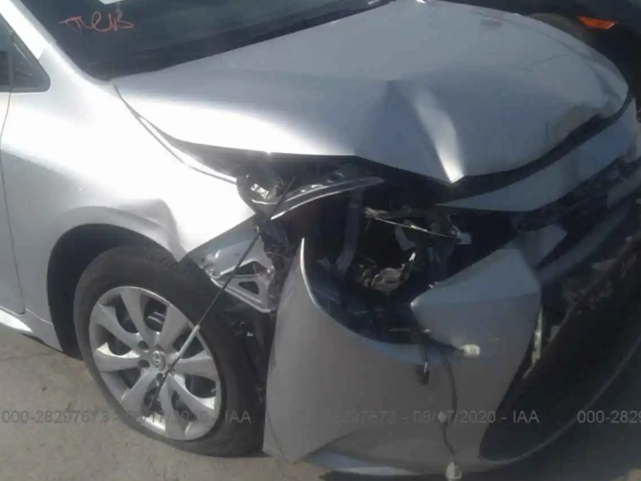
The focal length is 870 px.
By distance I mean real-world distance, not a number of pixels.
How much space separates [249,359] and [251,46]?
3.63 feet

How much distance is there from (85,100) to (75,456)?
119 centimetres

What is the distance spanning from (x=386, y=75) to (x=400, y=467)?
1.14 metres

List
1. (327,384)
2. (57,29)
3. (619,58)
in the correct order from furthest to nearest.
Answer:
(619,58)
(57,29)
(327,384)

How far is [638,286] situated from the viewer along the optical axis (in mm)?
2857

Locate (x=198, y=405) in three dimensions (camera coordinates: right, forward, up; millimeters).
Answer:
(-377, 2681, -507)

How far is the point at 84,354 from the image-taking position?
9.62ft

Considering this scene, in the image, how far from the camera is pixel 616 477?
264cm

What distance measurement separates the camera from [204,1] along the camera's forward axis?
3.20 meters

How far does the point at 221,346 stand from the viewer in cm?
248

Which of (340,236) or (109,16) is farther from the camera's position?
(109,16)

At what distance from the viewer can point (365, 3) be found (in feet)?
11.8

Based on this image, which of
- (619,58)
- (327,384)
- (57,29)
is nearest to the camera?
(327,384)

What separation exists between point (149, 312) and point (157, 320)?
0.12 feet

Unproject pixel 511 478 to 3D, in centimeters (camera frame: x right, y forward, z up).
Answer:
(57, 266, -71)

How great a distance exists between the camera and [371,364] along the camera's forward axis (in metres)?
2.25

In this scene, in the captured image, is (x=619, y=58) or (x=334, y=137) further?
(x=619, y=58)

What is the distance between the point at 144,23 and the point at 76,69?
1.33ft

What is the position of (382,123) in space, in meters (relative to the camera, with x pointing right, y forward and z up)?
(0.17, 2.39, 0.32)

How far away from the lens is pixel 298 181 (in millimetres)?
2349

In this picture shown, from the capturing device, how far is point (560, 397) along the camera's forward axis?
2.63 meters

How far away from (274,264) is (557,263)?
774 mm
